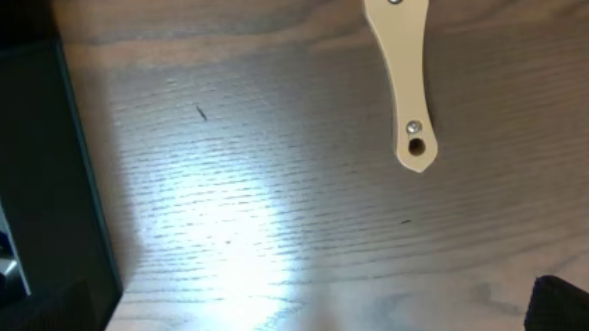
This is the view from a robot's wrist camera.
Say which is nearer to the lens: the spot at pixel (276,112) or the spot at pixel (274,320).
The spot at pixel (276,112).
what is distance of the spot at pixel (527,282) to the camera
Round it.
About 32 cm.
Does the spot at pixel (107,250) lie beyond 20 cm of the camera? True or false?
True.
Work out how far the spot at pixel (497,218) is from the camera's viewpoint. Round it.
About 30 cm.
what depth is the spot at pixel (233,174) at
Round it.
About 29 cm.
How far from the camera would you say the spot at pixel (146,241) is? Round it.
About 31 cm.
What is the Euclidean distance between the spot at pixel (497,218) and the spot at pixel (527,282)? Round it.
About 6 cm.
